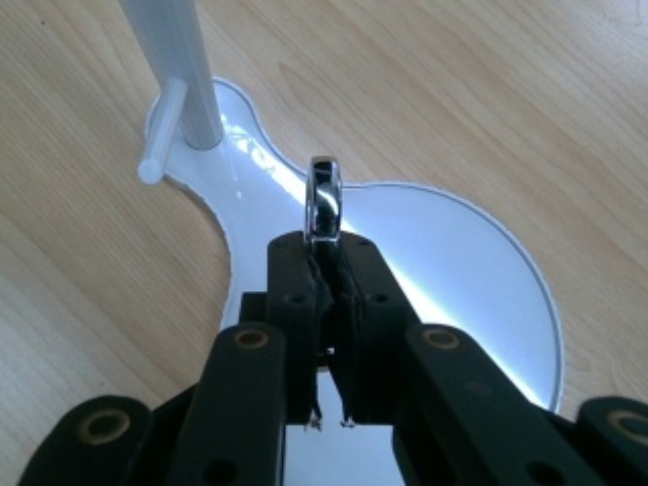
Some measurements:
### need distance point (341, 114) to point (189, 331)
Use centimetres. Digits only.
14

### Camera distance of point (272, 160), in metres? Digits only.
0.22

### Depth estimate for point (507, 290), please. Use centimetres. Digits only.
23

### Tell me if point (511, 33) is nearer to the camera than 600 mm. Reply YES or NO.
YES.

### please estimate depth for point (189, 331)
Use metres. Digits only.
0.22

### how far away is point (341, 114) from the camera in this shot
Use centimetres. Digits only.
24

